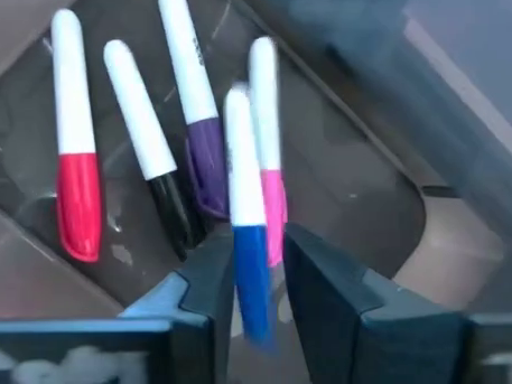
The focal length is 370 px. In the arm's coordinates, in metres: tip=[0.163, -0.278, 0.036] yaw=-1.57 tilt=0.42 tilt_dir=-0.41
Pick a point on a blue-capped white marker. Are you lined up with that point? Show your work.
Blue-capped white marker: pixel (245, 206)
Spot straight below the gripper: (263, 241)
Error right in the picture ≈ -0.005 m
Error up in the picture ≈ 0.011 m
Picture right, in the arm's axes = (cos(yaw), sin(yaw)) = (cos(-1.57), sin(-1.57)) = (0.001, -1.000)
Picture up, in the arm's axes = (-sin(yaw), cos(yaw)) = (1.000, 0.001)
Move = error right × picture right + error up × picture up = -0.005 × (0.001, -1.000) + 0.011 × (1.000, 0.001) = (0.011, 0.005) m
Target = tip + move = (0.163, -0.278) + (0.011, 0.005) = (0.174, -0.273) m
Length of the move = √(0.011² + 0.005²) = 0.012 m
Lined up (within 0.02 m)? 0.012 < 0.02, so yes
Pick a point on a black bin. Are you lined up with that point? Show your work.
Black bin: pixel (9, 128)
Spot straight below the gripper: (263, 241)
Error right in the picture ≈ -0.088 m
Error up in the picture ≈ 0.039 m
Picture right, in the arm's axes = (cos(yaw), sin(yaw)) = (cos(-1.57), sin(-1.57)) = (0.001, -1.000)
Picture up, in the arm's axes = (-sin(yaw), cos(yaw)) = (1.000, 0.001)
Move = error right × picture right + error up × picture up = -0.088 × (0.001, -1.000) + 0.039 × (1.000, 0.001) = (0.039, 0.088) m
Target = tip + move = (0.163, -0.278) + (0.039, 0.088) = (0.202, -0.190) m
Length of the move = √(0.039² + 0.088²) = 0.096 m
Lined up (within 0.02 m)? 0.096 ≥ 0.02, so no
